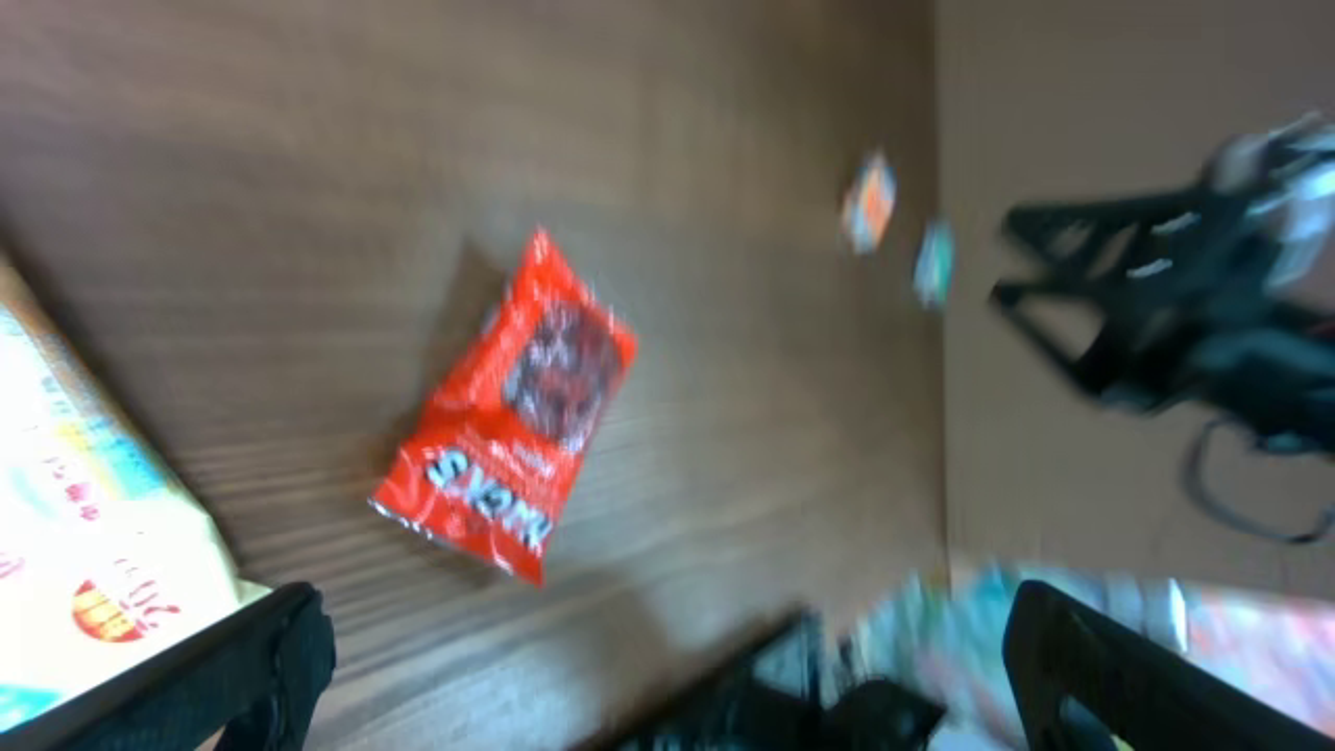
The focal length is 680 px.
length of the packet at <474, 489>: 15 cm
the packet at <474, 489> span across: 8 cm
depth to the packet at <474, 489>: 34 cm
